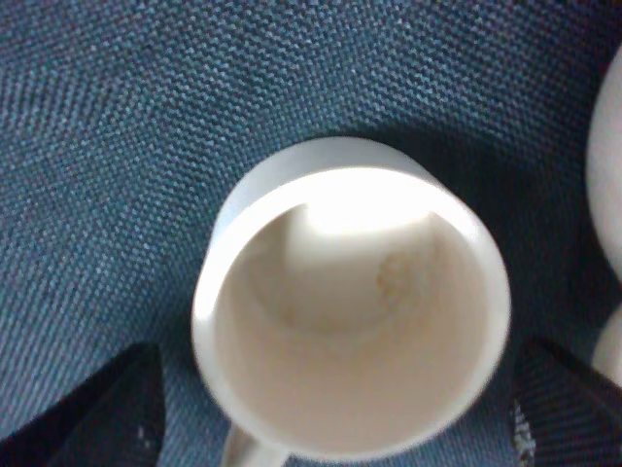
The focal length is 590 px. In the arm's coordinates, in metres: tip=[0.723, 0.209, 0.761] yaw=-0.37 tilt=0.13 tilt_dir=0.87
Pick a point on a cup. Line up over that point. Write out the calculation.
Cup: pixel (350, 303)
Spot straight below the gripper: (332, 381)
Error right in the image ~ 0.005 m
Error up in the image ~ 0.012 m
Image right, in the arm's axes = (cos(yaw), sin(yaw)) = (cos(-0.37), sin(-0.37)) = (0.932, -0.362)
Image up, in the arm's axes = (-sin(yaw), cos(yaw)) = (0.362, 0.932)
Move = error right * image right + error up * image up = 0.005 * (0.932, -0.362) + 0.012 * (0.362, 0.932) = (0.009, 0.009) m
New position = tip + move = (0.723, 0.209) + (0.009, 0.009) = (0.732, 0.218) m
Distance to move = sqrt(0.009**2 + 0.009**2) = 0.013 m
Lined up before moving (within 0.02 m)? 0.013 < 0.02, so yes
